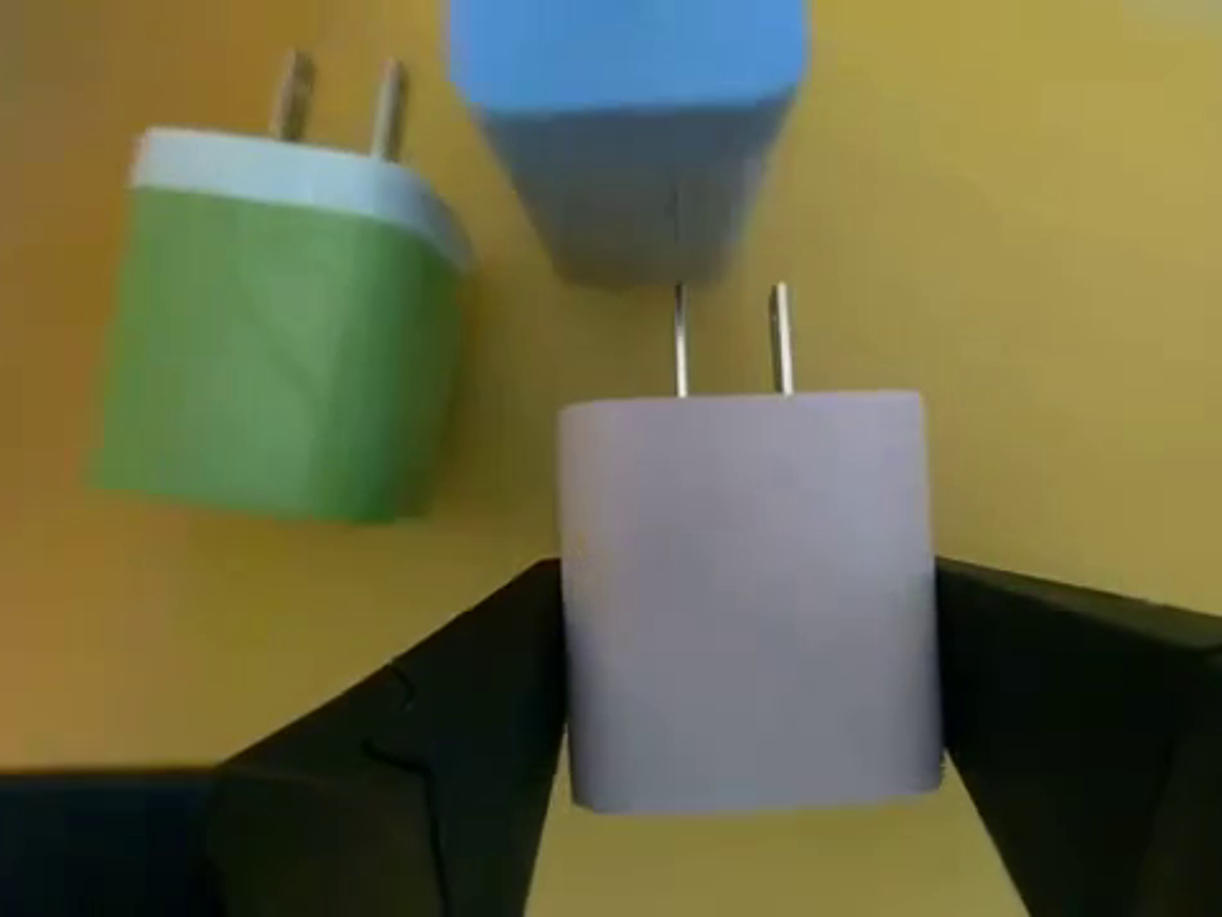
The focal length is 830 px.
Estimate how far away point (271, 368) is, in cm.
8.5
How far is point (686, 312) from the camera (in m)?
0.12
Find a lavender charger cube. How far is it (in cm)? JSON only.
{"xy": [747, 592], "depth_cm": 8.8}
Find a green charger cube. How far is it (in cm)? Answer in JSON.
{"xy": [278, 322], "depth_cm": 8.5}
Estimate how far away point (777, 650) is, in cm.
8.7
